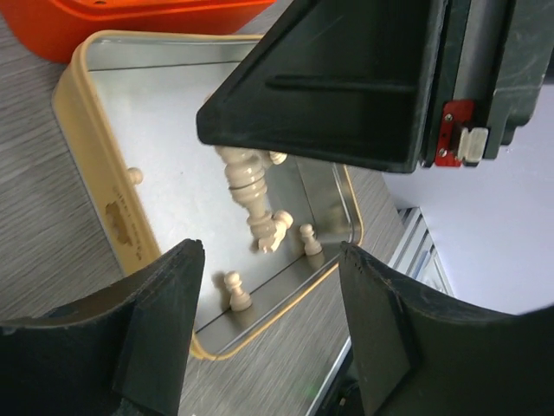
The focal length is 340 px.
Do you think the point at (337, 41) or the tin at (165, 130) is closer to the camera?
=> point at (337, 41)
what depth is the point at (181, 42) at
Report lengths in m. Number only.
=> 0.202
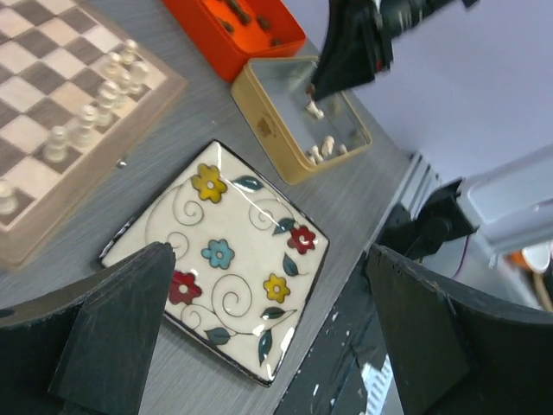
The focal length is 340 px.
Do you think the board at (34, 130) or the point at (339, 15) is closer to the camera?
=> board at (34, 130)
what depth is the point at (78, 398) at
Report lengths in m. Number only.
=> 0.078
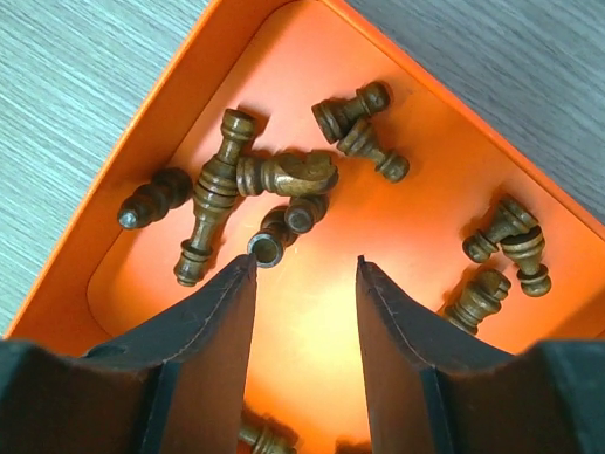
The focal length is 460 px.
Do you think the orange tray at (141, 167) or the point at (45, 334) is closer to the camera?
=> orange tray at (141, 167)
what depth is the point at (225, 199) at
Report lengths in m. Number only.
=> 0.181
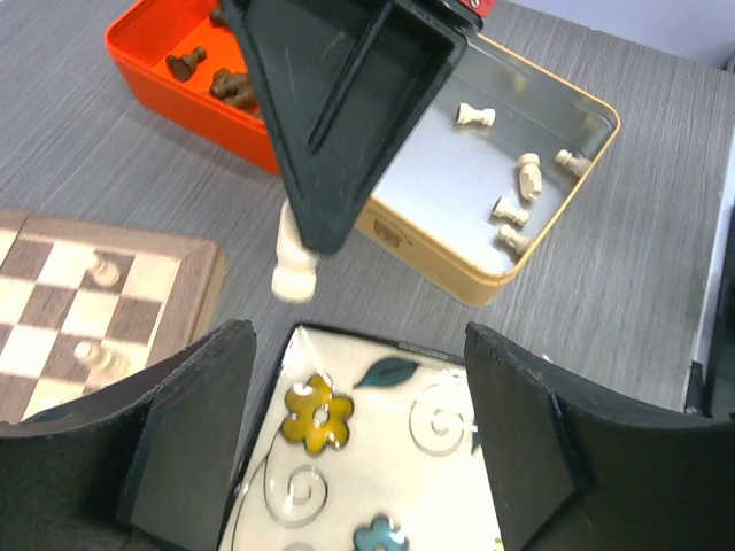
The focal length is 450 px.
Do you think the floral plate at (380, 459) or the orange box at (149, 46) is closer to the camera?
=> floral plate
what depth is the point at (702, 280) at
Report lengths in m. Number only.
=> 0.348
